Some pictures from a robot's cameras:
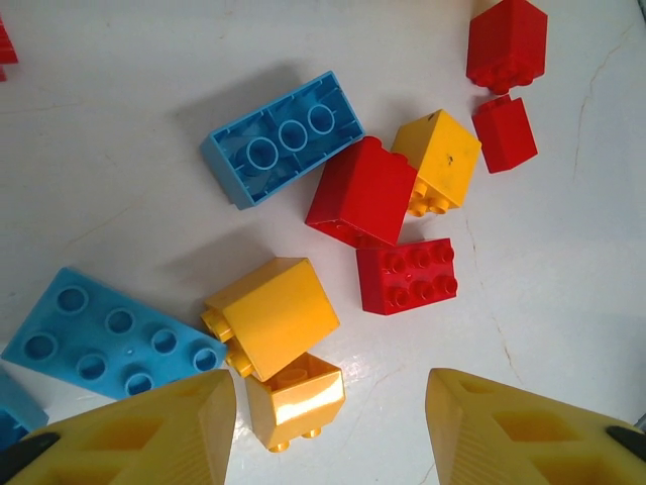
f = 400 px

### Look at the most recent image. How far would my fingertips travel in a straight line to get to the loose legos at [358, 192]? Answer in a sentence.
The loose legos at [358, 192] is 0.093 meters away.

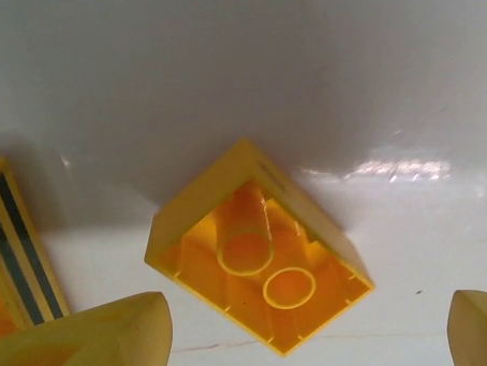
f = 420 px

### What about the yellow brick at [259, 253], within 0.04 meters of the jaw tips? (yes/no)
Yes

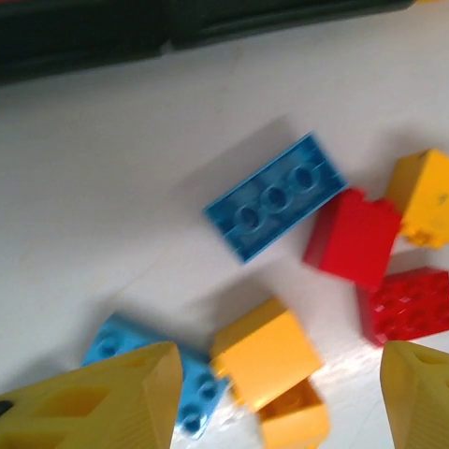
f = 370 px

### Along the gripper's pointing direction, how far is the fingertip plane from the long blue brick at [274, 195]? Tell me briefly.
About 0.093 meters.

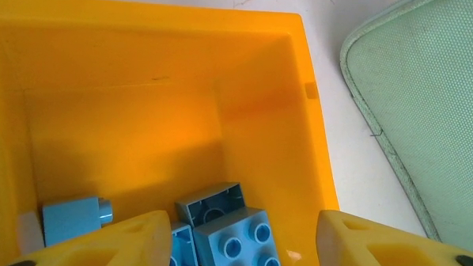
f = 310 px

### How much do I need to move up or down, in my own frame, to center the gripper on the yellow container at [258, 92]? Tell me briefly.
Looks like 0.013 meters up.

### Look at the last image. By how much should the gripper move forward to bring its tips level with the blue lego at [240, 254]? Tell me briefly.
Roughly 0.025 meters.

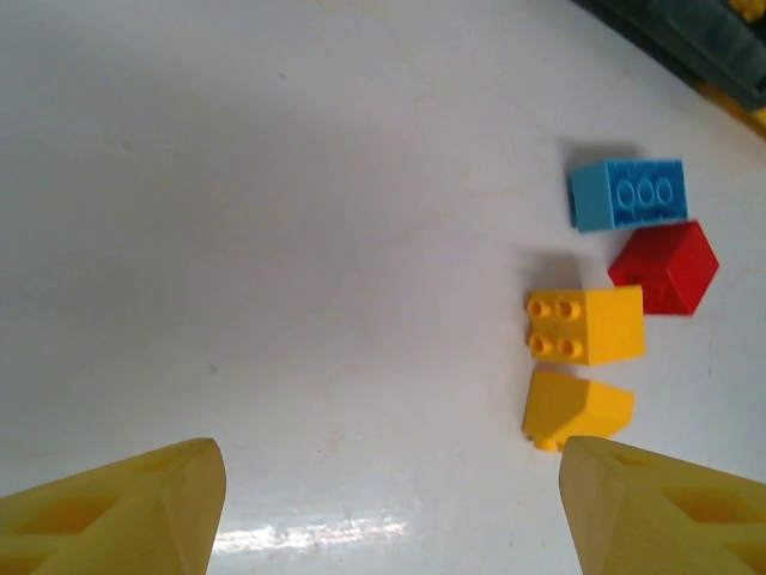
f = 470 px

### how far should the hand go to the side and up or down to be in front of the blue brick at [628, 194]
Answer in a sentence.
The move is 0.115 meters right and 0.015 meters up.

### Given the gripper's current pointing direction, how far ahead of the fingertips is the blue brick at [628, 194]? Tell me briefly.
0.153 meters along the approach axis.

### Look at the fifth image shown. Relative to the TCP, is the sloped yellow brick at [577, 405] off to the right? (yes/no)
Yes

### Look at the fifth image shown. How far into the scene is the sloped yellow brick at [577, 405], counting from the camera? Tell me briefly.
Close to 0.193 meters.

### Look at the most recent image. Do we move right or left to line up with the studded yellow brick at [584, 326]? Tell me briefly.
Easy: right.

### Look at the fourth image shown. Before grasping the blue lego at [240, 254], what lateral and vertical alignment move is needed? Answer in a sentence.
That's 0.001 meters left and 0.042 meters down.

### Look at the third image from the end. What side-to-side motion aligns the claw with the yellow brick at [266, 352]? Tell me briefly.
Maybe 0.006 meters left.

